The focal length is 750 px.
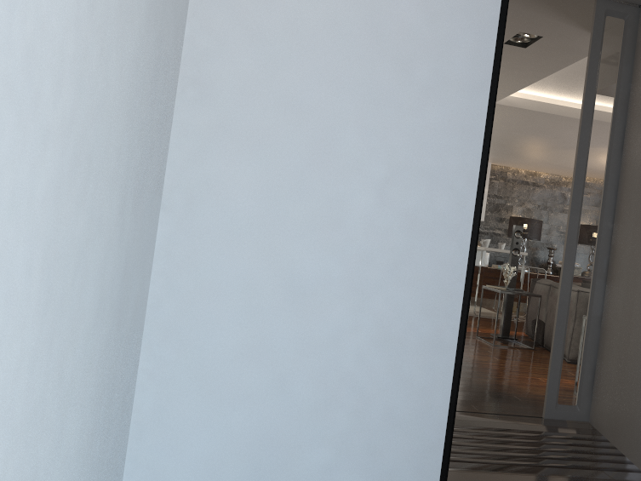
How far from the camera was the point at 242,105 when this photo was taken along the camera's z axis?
1.86 m

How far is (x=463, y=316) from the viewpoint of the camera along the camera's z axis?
1.95m

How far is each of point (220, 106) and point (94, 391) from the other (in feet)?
2.62

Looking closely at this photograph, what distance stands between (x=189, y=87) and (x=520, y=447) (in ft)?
8.22

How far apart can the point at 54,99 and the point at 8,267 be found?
188mm

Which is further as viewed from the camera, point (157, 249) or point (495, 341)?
point (495, 341)

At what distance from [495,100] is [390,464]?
987mm

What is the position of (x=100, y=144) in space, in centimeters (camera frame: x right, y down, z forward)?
(-30, -13, 109)

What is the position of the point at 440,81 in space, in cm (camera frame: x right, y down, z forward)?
(31, -41, 190)

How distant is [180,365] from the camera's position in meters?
1.86

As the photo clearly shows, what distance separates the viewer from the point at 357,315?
1.90m

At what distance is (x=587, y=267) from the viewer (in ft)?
13.9

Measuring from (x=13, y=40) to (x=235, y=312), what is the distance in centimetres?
124

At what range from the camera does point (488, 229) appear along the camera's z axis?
43.2ft

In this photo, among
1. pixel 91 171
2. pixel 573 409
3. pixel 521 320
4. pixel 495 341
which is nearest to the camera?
pixel 91 171

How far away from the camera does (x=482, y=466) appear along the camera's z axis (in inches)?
124

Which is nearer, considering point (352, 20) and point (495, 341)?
point (352, 20)

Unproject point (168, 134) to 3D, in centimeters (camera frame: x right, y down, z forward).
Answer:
(-35, -25, 182)

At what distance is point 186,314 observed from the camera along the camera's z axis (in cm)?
186

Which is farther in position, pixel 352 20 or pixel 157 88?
pixel 352 20

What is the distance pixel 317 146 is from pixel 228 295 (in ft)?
1.39

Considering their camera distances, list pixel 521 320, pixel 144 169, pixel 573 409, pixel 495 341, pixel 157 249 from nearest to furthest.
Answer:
pixel 144 169, pixel 157 249, pixel 573 409, pixel 495 341, pixel 521 320

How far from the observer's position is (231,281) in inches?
73.6
